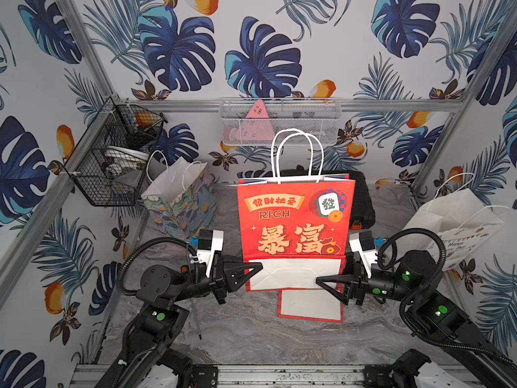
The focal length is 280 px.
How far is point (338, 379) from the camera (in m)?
0.773
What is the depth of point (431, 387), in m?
0.605
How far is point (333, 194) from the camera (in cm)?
49.3
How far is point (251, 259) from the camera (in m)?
0.563
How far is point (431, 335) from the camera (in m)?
0.519
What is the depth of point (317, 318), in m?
0.877
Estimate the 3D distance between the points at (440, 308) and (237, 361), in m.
0.557
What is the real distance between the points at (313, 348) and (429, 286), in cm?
45.0
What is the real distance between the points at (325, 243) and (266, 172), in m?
0.732
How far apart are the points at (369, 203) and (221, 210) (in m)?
0.604
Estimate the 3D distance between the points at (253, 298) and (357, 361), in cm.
35.9
